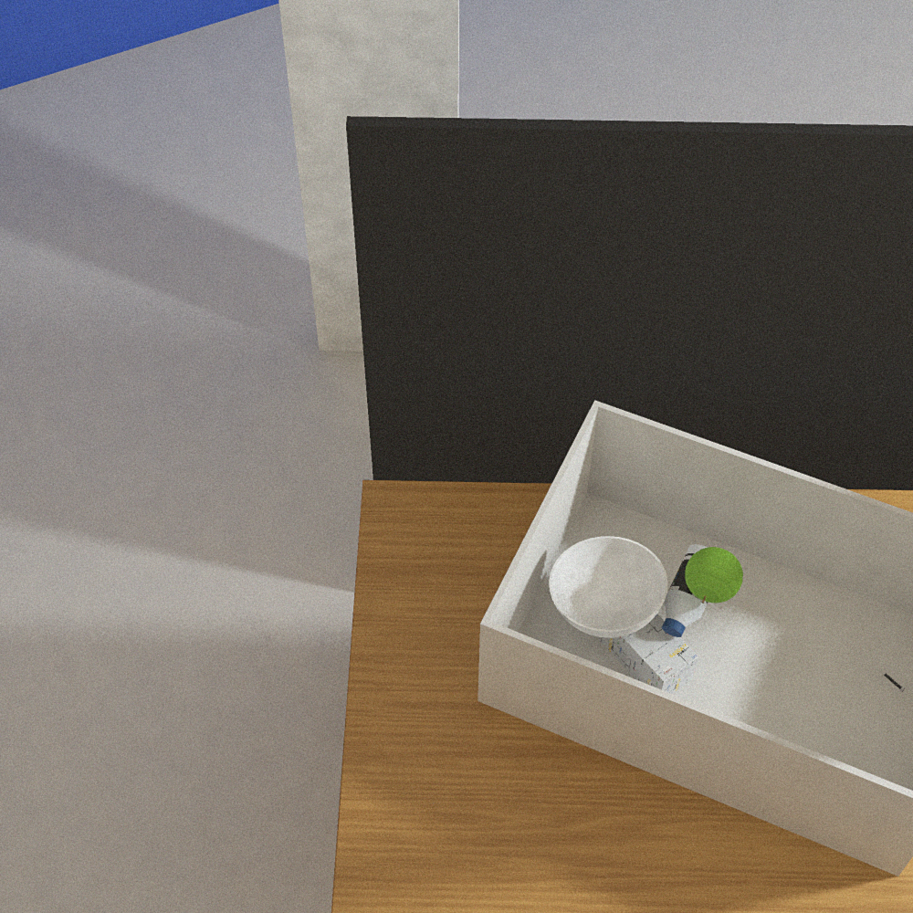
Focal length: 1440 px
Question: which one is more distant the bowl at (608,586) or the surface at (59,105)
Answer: the surface at (59,105)

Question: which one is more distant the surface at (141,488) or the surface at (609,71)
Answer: the surface at (609,71)

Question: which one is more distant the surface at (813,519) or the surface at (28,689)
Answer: the surface at (28,689)

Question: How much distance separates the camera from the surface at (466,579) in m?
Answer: about 2.14 metres

